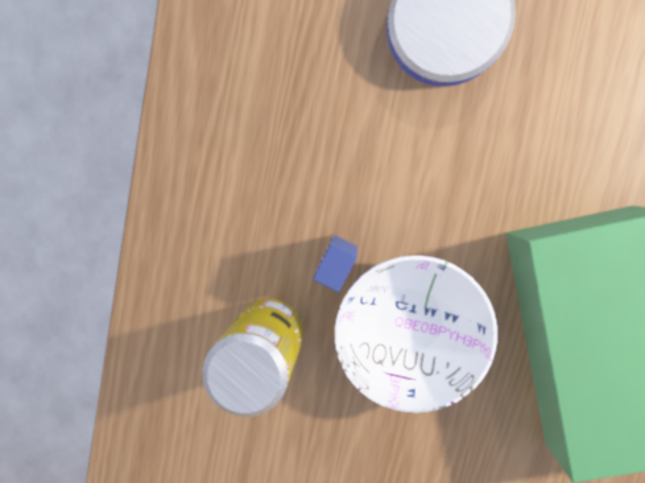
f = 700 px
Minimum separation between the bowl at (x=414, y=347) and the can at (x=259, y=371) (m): 0.027
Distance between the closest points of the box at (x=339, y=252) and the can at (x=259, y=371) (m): 0.037
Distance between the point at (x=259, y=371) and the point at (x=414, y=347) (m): 0.167
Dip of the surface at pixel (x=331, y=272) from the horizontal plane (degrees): 0
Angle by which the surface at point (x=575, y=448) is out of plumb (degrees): 90
